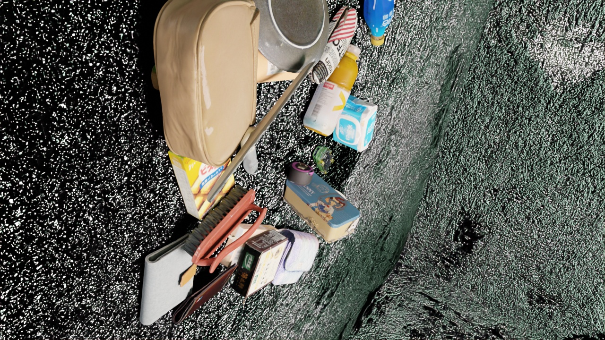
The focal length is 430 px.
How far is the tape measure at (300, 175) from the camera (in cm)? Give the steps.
Edge pixels: (287, 173), (313, 173)
Actual span ≈ 5.7 cm
Span in the image = 313 − 287 = 26 px
Distance = focal length × actual span ÷ span in the image = 430 × 5.7 ÷ 26 = 94.3 cm
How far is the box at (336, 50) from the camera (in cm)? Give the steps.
Edge pixels: (351, 7), (318, 84)
Actual span ≈ 16.1 cm
Span in the image = √((351 − 318)² + (84 − 7)²) = 84 px
Distance = focal length × actual span ÷ span in the image = 430 × 16.1 ÷ 84 = 82.4 cm
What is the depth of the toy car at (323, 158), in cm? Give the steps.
Edge pixels: (323, 146), (323, 174)
Actual span ≈ 6.8 cm
Span in the image = 174 − 146 = 28 px
Distance = focal length × actual span ÷ span in the image = 430 × 6.8 ÷ 28 = 104.4 cm
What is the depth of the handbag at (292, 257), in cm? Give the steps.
Edge pixels: (298, 230), (290, 283)
Actual span ≈ 13.4 cm
Span in the image = √((298 − 290)² + (283 − 230)²) = 54 px
Distance = focal length × actual span ÷ span in the image = 430 × 13.4 ÷ 54 = 106.7 cm
